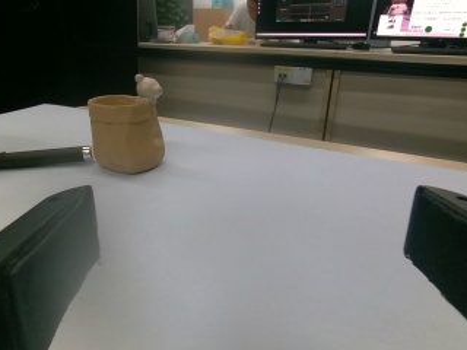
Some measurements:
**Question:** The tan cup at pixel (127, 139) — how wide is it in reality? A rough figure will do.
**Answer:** I'd say 78 mm.

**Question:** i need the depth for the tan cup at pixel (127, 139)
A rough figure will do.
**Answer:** 346 mm, roughly.

